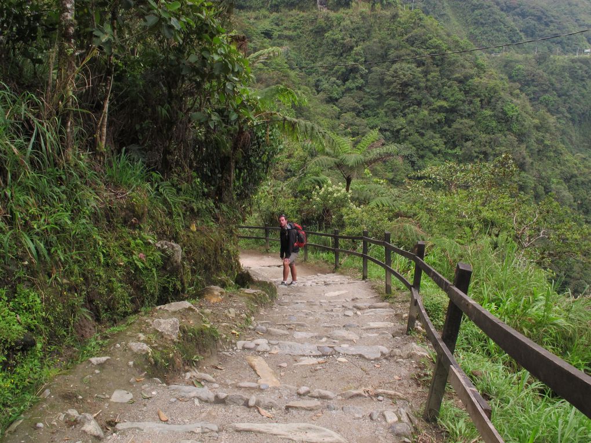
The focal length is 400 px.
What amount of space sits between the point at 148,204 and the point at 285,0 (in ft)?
207

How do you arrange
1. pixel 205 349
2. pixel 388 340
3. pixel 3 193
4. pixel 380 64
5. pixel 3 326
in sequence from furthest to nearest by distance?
1. pixel 380 64
2. pixel 388 340
3. pixel 205 349
4. pixel 3 193
5. pixel 3 326

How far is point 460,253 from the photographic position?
7.57m

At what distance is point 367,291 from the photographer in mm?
7359

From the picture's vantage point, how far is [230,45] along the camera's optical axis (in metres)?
4.88

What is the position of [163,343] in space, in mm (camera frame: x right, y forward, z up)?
(-1084, 3234, -996)

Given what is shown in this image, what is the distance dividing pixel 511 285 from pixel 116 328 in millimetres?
5457

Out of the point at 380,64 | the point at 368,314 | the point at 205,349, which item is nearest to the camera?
the point at 205,349

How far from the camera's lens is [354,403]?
286 cm

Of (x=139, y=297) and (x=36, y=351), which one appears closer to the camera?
(x=36, y=351)

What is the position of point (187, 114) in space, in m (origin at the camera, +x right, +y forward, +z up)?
(-1.48, 5.41, 1.47)

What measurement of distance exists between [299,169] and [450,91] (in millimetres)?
27552

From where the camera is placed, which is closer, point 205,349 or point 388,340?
point 205,349

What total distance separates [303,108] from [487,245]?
24840mm

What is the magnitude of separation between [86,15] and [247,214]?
14.6 ft

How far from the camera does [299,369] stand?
358 cm

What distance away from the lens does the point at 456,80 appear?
1558 inches

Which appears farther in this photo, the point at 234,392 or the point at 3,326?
the point at 234,392

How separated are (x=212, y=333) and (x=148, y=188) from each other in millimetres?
1852

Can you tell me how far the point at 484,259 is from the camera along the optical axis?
274 inches

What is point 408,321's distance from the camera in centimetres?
452

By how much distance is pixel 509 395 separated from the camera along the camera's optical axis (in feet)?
10.1

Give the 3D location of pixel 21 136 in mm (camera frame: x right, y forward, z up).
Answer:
(-2267, 3264, 699)
